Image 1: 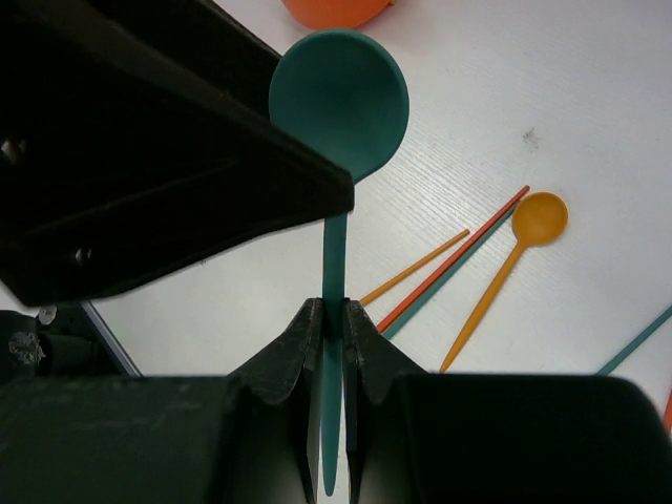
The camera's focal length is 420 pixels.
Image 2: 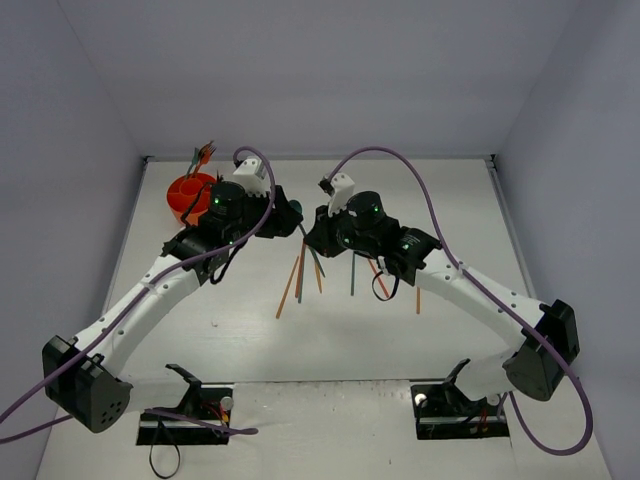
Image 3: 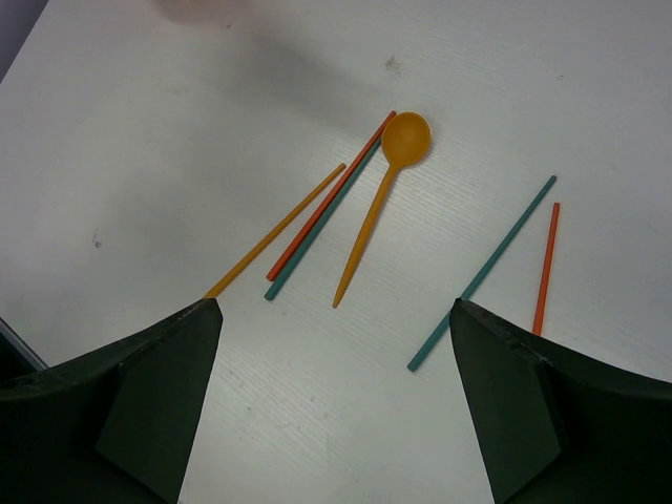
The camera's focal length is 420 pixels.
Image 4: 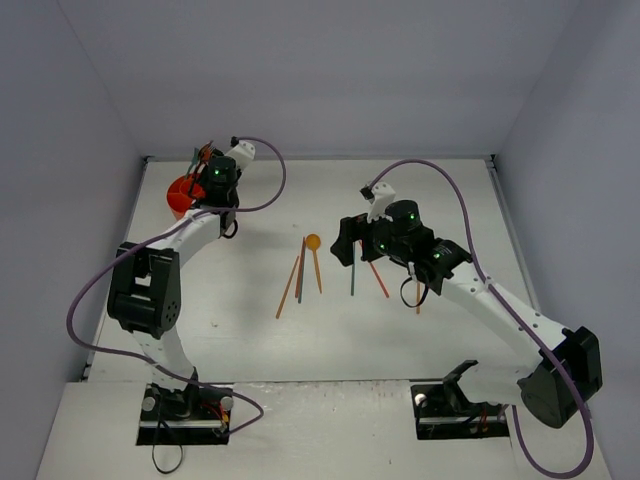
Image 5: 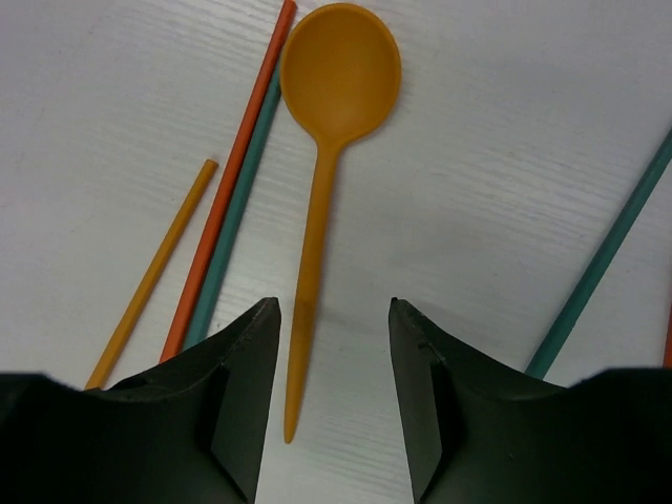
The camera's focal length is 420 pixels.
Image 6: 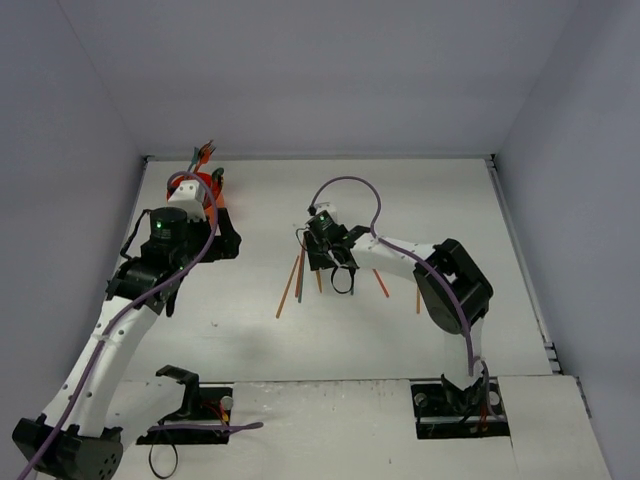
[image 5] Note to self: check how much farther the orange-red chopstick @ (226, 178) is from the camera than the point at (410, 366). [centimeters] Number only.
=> 5.6
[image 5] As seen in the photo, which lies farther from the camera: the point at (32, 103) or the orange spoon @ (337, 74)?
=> point at (32, 103)
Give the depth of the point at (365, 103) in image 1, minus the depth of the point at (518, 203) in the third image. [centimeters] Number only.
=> -20.3
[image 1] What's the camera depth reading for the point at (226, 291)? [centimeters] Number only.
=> 44.3
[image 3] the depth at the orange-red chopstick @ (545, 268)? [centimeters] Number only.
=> 30.9
